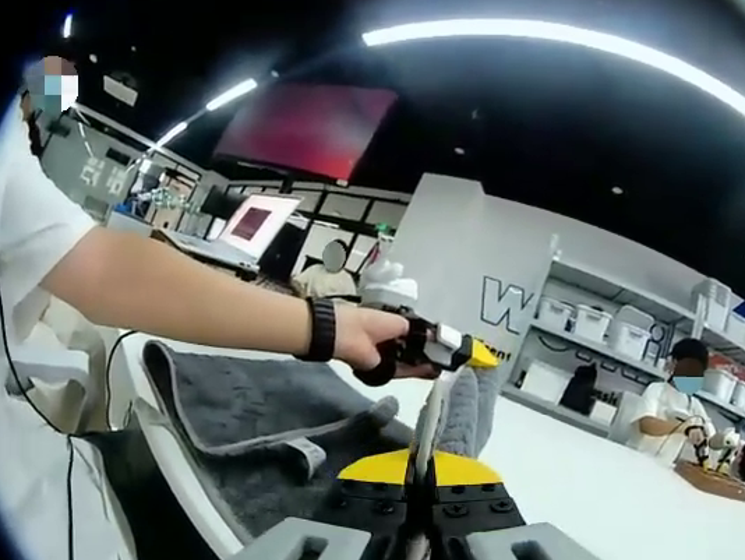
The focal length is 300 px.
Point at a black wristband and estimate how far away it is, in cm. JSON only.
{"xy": [322, 334], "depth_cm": 27.2}
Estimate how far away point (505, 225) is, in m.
2.938
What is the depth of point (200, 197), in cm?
412.4
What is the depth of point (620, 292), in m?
2.059
